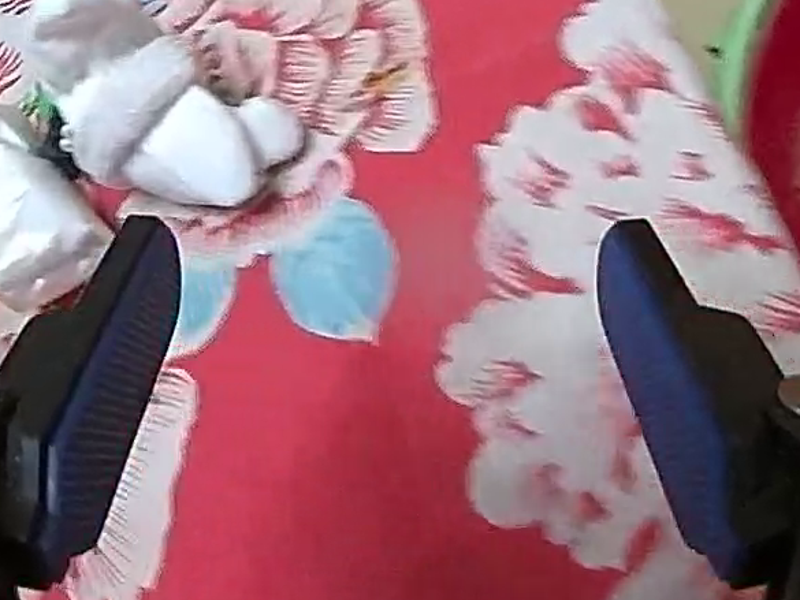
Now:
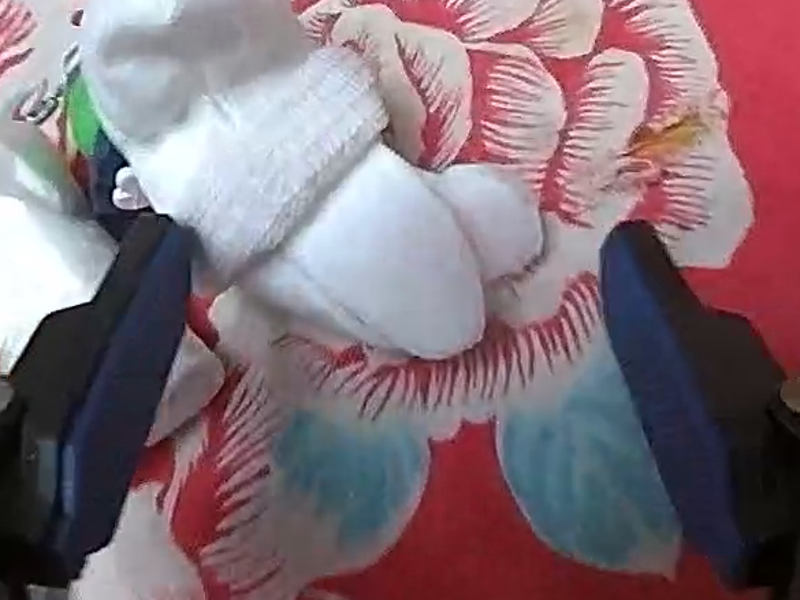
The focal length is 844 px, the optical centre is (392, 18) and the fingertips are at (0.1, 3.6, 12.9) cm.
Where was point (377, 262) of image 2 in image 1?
[190, 152]
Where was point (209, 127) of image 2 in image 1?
[97, 79]
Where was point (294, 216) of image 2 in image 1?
[142, 124]
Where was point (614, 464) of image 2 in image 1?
[340, 272]
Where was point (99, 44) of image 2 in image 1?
[34, 32]
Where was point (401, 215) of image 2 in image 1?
[207, 124]
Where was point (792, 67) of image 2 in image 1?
[477, 26]
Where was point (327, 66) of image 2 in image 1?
[166, 41]
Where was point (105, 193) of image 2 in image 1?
[55, 142]
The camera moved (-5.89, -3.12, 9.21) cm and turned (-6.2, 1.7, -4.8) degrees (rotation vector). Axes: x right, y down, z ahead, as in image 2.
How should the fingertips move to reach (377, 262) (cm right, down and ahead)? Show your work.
Match in image 1: (190, 152)
Lens distortion: small
Without the rotation = (190, 152) rotated by (6.2, -1.7, 4.8) degrees = (159, 42)
Disparity in y = 42 - 262 = -220 px
Pixels from centre = 42 - 18 = 24 px
Depth = (focal length · move down - pixels from centre · move ahead) / disparity = (844 · (-3.12) - 24 · 9.21) / (-220) = (-2633.28 - 221.04) / (-220) = -2854.32 / (-220) = 13.0 cm
Right of the camera = (x - centre x) · depth / focal length = (377 - 392) · 13.0 / 844 = -0.2 cm
Down from the camera = (y - centre y) · depth / focal length = (262 - 18) · 13.0 / 844 = 3.8 cm
Offset = (right, down, depth) - fingertips = (-0.2, 3.8, 13.0) - (0.1, 3.6, 12.9) = (-0.3, 0.2, 0.1) cm
Would the fingertips close on that exact spot? yes
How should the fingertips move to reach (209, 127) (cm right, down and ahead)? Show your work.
Match in image 1: (97, 79)
Lens distortion: small
Without the rotation = (97, 79) rotated by (6.2, -1.7, 4.8) degrees = (68, -38)
Disparity in y = -38 - 127 = -165 px
Pixels from centre = -38 - 18 = -56 px
Depth = (focal length · move down - pixels from centre · move ahead) / disparity = (844 · (-3.12) - (-56) · 9.21) / (-165) = (-2633.28 - (-515.76)) / (-165) = -2117.52 / (-165) = 12.8 cm
Right of the camera = (x - centre x) · depth / focal length = (209 - 392) · 12.8 / 844 = -2.8 cm
Down from the camera = (y - centre y) · depth / focal length = (127 - 18) · 12.8 / 844 = 1.7 cm
Offset = (right, down, depth) - fingertips = (-2.8, 1.7, 12.8) - (0.1, 3.6, 12.9) = (-2.9, -1.9, -0.1) cm
Would the fingertips close on that exact spot? no
